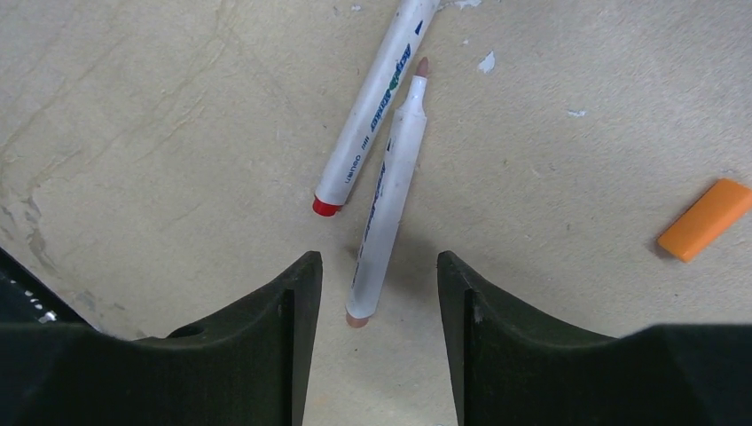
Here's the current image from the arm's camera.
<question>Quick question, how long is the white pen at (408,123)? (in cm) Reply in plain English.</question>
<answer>The longest measurement of the white pen at (408,123) is around 12 cm.</answer>
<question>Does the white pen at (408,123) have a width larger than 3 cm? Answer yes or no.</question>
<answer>No.</answer>
